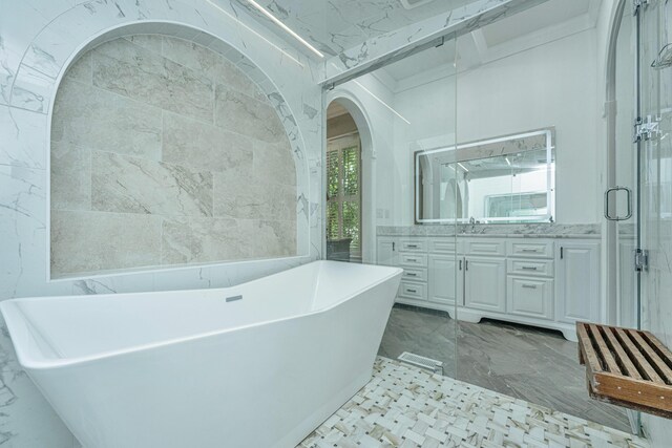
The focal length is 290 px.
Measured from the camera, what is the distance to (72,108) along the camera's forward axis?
143 cm

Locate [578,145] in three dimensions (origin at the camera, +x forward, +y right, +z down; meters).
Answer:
(2.73, 2.27, -0.74)

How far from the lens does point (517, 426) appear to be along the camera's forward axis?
1.46 metres

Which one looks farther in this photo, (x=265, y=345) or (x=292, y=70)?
(x=292, y=70)

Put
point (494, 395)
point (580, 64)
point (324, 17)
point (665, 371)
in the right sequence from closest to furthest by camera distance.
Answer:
point (665, 371) < point (494, 395) < point (324, 17) < point (580, 64)

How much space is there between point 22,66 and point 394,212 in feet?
7.57

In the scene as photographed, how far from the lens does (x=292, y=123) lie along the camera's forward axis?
8.27 ft

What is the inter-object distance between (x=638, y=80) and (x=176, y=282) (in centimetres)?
251

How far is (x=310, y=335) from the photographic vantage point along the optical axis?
117 centimetres

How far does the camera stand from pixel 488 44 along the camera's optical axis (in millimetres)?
3125

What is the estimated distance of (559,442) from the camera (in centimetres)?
135

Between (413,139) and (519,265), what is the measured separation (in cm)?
157

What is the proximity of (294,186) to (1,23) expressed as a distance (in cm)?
178

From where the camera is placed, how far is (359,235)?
2689 mm

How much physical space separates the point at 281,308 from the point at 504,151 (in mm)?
2799

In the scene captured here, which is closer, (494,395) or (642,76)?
(642,76)

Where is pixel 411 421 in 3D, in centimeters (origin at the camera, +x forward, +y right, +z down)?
(151, 39, 103)

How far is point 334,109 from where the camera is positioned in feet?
10.1

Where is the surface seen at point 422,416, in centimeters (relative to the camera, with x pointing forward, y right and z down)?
(155, 46, 103)

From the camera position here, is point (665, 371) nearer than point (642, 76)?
Yes

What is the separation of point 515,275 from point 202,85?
305 cm

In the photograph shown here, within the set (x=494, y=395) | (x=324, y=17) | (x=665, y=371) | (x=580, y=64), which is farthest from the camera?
(x=580, y=64)

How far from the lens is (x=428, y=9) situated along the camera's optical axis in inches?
80.9
